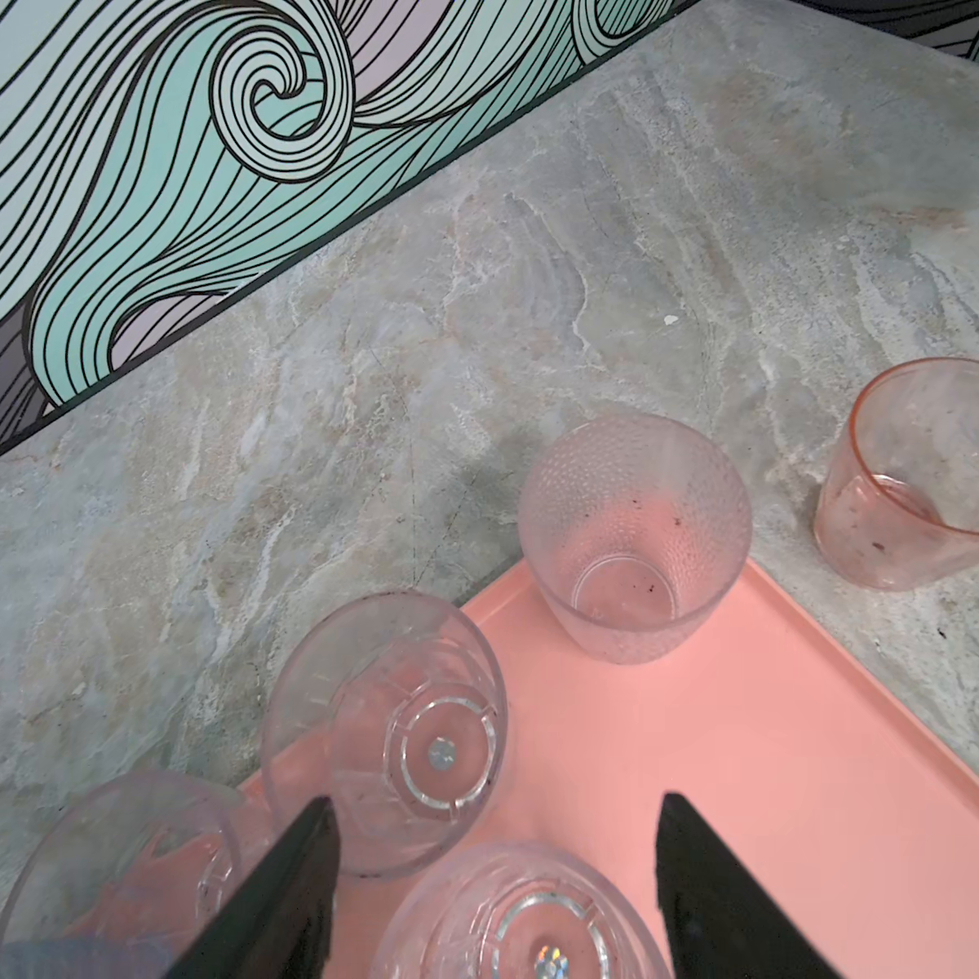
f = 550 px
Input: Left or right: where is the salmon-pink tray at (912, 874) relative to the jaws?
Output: That's right.
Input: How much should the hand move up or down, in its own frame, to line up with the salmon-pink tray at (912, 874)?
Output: Move 12.5cm down.
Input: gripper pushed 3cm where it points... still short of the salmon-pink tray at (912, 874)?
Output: Yes.
